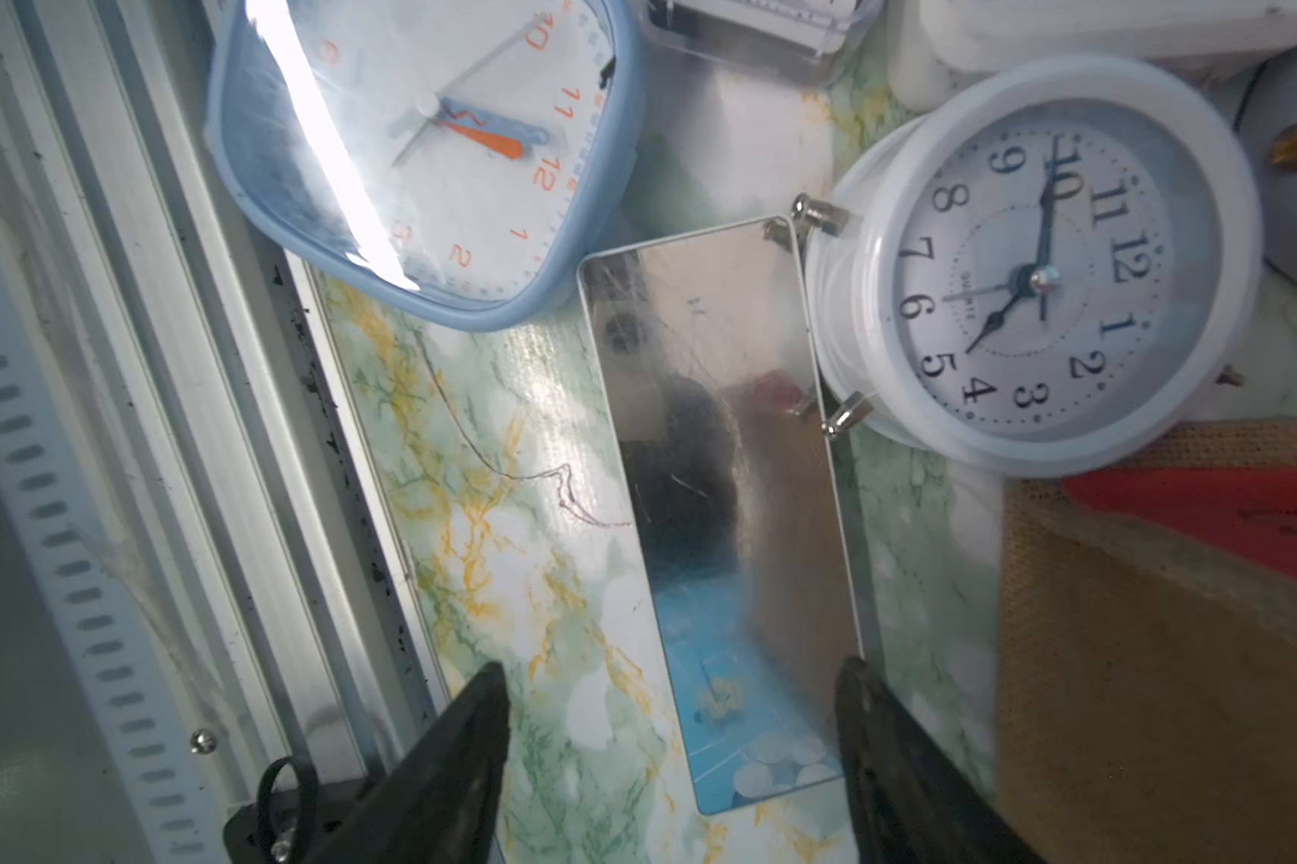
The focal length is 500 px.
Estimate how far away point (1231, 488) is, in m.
0.14
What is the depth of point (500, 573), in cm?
17.6
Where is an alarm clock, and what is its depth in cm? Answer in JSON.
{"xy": [1033, 282], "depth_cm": 11.2}
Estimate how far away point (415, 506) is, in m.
0.17
